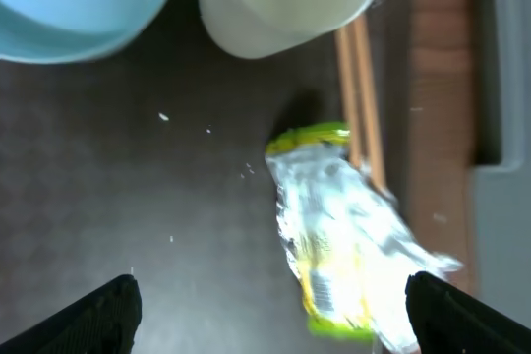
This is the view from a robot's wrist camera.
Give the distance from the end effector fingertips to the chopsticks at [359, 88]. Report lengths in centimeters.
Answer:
About 16.4 cm.
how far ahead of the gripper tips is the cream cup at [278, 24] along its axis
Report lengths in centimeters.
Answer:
About 6.0 cm.
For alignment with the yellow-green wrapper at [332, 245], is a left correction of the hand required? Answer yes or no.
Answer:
No.
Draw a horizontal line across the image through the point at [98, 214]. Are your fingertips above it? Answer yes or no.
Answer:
No.
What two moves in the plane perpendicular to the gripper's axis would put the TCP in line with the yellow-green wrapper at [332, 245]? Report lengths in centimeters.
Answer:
3.8 cm to the right, then 4.8 cm down.
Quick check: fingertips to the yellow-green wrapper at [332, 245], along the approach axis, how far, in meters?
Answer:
About 0.083 m.
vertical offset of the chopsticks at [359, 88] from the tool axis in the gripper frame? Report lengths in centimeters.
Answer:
3.1 cm up.
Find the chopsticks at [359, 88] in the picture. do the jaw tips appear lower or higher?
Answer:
Lower.
